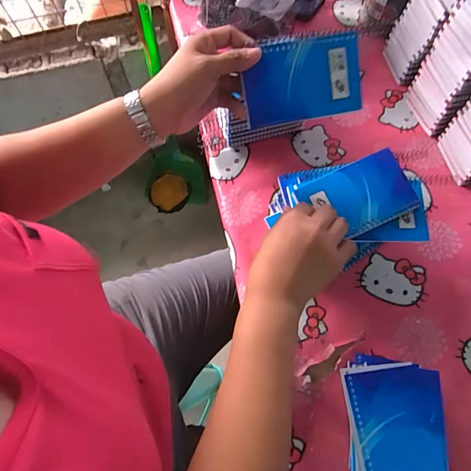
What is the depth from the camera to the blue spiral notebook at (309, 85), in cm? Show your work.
Edge pixels: (241, 87), (359, 67)
Physical span across the view ~ 12.9 cm
Apparent span = sqrt((359 - 241)**2 + (87 - 67)**2) = 120 px
Focal length ~ 350 px
Depth = focal length * physical span / apparent span = 350 * 12.9 / 120 = 37.6 cm
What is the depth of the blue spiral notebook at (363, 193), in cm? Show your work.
Edge pixels: (295, 200), (393, 153)
Physical span across the view ~ 13.2 cm
Apparent span = sqrt((393 - 295)**2 + (200 - 153)**2) = 109 px
Depth = focal length * physical span / apparent span = 350 * 13.2 / 109 = 42.4 cm
